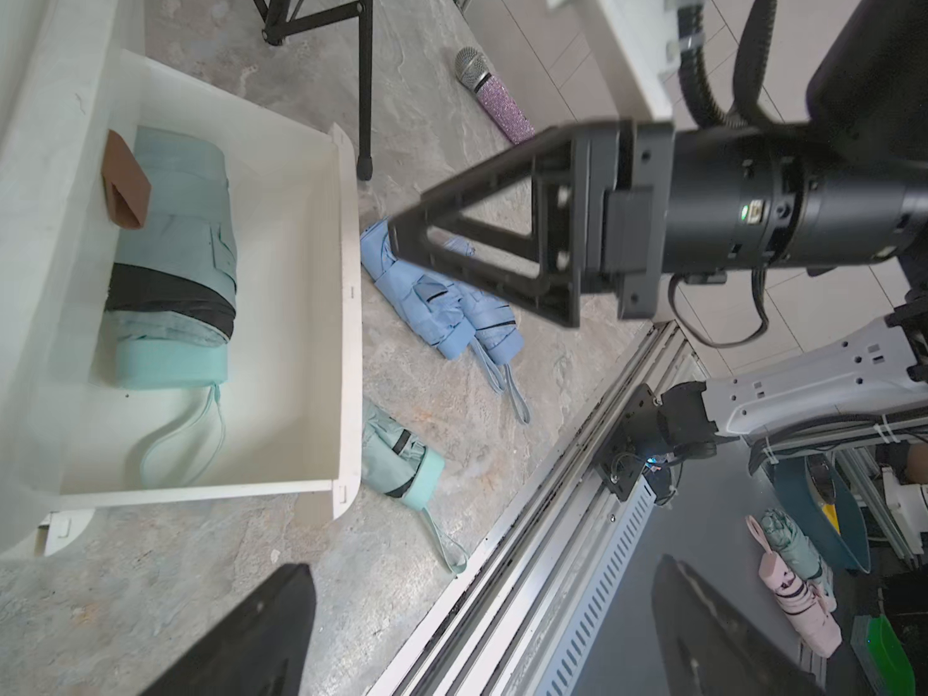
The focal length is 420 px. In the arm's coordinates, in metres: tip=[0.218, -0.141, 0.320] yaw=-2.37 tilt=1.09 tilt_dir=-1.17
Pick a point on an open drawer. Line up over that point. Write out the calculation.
Open drawer: at (347, 305)
Where the gripper would land: (251, 584)
Gap right in the picture ≈ -0.002 m
Gap up in the picture ≈ 0.154 m
Picture right, in the arm's axes = (cos(yaw), sin(yaw)) = (cos(-2.37), sin(-2.37)) = (-0.717, -0.697)
Picture up, in the arm's axes = (-sin(yaw), cos(yaw)) = (0.697, -0.717)
Move = gap right × picture right + gap up × picture up = -0.002 × (-0.717, -0.697) + 0.154 × (0.697, -0.717) = (0.109, -0.109) m
Goal = tip + move = (0.218, -0.141) + (0.109, -0.109) = (0.327, -0.250) m
Distance to move = √(0.109² + (-0.109)²) = 0.154 m
Lined up already (within 0.02 m)? 0.154 ≥ 0.02, so no
